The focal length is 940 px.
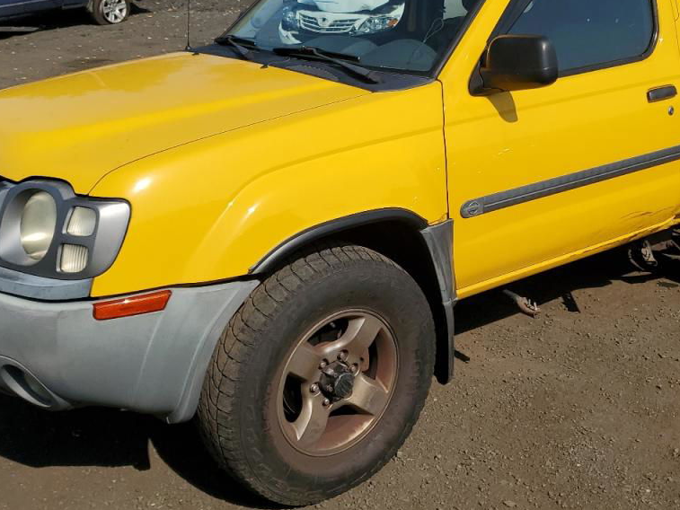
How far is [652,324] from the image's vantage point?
15.8ft

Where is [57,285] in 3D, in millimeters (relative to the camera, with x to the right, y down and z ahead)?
(-823, 86, 2803)

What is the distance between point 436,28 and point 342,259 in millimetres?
1060

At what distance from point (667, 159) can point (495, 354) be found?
121 centimetres

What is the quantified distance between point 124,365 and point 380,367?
38.8 inches

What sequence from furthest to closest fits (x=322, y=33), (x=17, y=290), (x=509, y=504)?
(x=322, y=33), (x=509, y=504), (x=17, y=290)

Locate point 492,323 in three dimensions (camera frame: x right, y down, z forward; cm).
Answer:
(79, 35, 484)

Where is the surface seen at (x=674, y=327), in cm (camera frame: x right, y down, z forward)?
(171, 37, 477)

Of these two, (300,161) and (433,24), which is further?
(433,24)

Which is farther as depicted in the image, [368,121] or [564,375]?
[564,375]

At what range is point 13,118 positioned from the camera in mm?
3418

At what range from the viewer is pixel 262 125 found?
3.10 meters

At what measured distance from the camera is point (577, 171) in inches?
149

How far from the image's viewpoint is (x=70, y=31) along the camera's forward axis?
16.4 m

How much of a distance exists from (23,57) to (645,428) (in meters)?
12.2

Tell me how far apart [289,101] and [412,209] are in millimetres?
574

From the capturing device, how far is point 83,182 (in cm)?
285

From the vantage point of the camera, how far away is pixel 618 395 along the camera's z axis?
4.11 meters

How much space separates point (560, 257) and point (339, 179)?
1.36 m

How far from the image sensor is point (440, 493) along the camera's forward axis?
3451 millimetres

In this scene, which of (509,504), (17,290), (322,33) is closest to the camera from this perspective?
(17,290)

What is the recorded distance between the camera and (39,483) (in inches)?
139
